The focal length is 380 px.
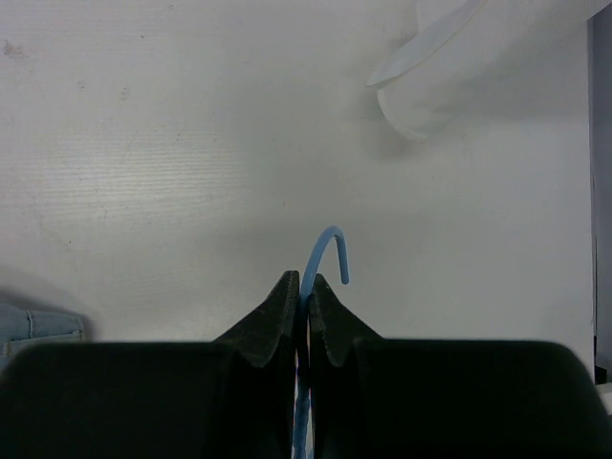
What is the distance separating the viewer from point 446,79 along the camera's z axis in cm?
24.4

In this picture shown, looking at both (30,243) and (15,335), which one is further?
(30,243)

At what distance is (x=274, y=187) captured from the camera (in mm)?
384

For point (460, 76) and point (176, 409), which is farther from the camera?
point (460, 76)

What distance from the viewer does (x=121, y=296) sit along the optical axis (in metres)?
0.358

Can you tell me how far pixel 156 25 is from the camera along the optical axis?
0.354m

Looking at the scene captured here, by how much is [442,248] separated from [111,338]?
35.9 centimetres

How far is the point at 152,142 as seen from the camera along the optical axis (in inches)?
14.09

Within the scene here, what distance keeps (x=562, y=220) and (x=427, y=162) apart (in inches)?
7.83

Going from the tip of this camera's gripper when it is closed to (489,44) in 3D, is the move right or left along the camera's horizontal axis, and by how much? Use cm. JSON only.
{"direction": "right", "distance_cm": 10.8}

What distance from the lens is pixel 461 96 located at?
248 millimetres

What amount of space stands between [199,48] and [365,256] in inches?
10.62

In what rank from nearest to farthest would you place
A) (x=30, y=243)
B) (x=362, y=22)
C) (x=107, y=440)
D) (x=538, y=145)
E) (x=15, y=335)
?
1. (x=107, y=440)
2. (x=15, y=335)
3. (x=30, y=243)
4. (x=362, y=22)
5. (x=538, y=145)

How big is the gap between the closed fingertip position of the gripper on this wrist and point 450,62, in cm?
17.8

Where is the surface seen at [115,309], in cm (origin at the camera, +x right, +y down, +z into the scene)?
(-18.0, 7.7, 35.7)

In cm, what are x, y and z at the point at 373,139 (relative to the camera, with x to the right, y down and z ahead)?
(7.4, -9.6, 40.4)

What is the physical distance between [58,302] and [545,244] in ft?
1.770

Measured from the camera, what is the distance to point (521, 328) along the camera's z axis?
458mm

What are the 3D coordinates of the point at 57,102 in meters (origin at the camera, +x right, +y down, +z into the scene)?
(-0.224, -0.114, 0.339)

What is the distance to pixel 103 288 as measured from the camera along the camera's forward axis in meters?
0.354

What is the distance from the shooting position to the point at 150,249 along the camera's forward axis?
1.186 ft

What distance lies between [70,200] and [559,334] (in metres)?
0.578

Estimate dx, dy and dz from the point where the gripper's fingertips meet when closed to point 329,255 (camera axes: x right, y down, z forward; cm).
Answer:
(3.0, 1.0, 25.0)

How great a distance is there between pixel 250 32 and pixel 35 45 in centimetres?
19.3

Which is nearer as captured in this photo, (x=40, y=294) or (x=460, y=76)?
(x=460, y=76)

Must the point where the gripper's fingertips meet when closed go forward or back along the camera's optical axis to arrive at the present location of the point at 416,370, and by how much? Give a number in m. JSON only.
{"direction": "back", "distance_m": 0.118}

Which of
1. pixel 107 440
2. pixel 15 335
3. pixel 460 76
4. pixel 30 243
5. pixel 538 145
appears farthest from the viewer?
pixel 538 145
